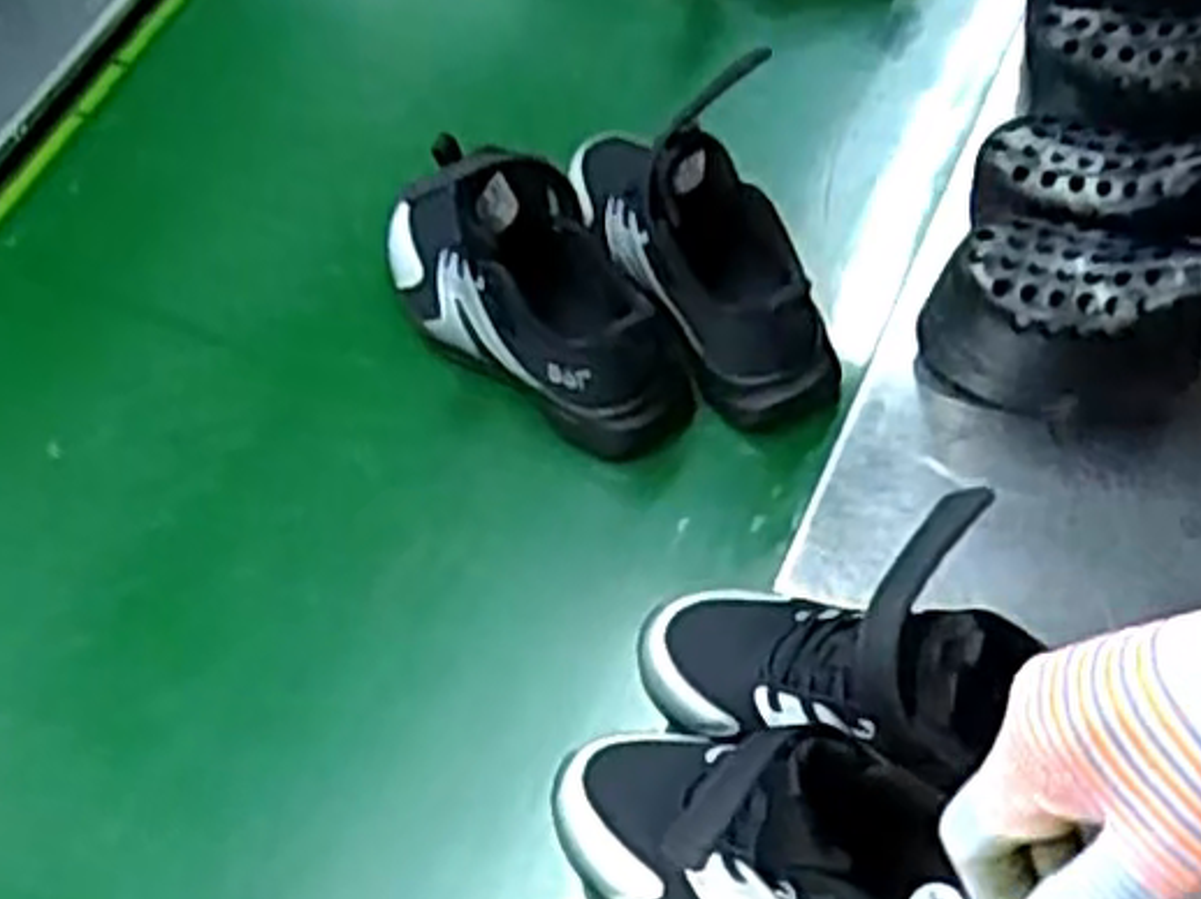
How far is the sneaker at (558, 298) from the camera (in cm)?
76.5
